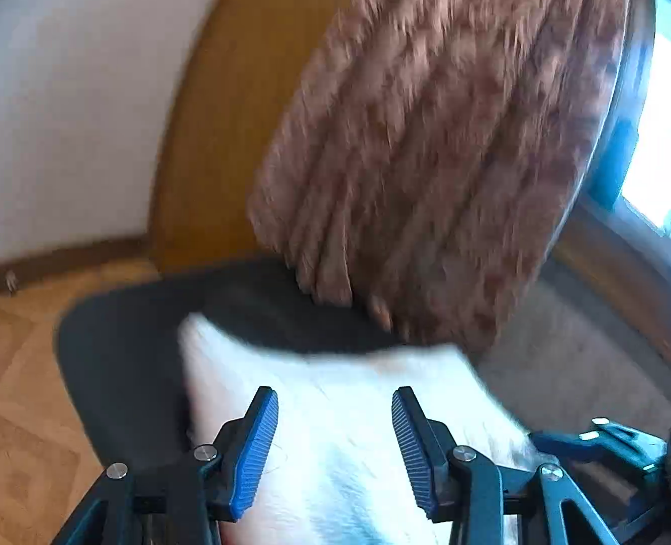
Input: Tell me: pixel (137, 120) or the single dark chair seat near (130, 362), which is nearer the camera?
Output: the single dark chair seat near (130, 362)
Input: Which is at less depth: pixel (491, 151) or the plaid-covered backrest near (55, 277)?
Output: no plaid-covered backrest in view
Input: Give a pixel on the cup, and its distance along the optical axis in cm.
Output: not in this picture
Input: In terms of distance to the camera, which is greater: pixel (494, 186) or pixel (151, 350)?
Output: pixel (494, 186)
